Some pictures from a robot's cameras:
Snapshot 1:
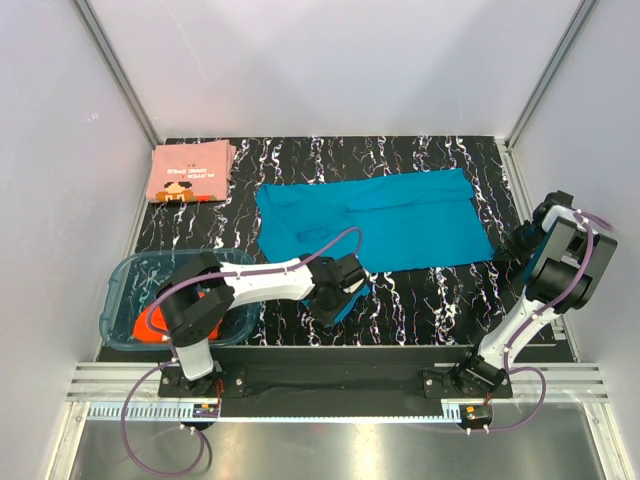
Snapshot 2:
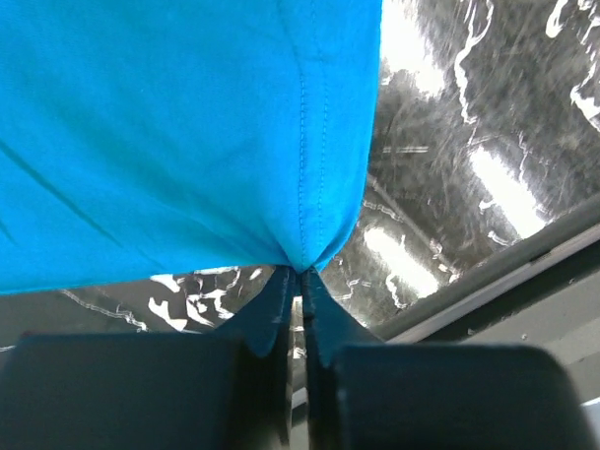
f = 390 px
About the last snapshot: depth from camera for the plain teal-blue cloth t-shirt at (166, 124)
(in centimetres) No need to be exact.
Approximately 11 centimetres.
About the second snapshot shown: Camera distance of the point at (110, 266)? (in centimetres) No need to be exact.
Approximately 14 centimetres.
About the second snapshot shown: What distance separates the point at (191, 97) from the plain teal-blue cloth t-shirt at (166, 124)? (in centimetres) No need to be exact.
Approximately 1 centimetre.
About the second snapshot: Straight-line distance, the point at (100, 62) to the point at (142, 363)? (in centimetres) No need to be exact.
Approximately 10 centimetres.
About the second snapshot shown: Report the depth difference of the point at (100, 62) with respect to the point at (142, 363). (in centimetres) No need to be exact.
Approximately 7 centimetres.
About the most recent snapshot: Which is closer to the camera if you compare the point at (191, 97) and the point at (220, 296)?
The point at (191, 97).
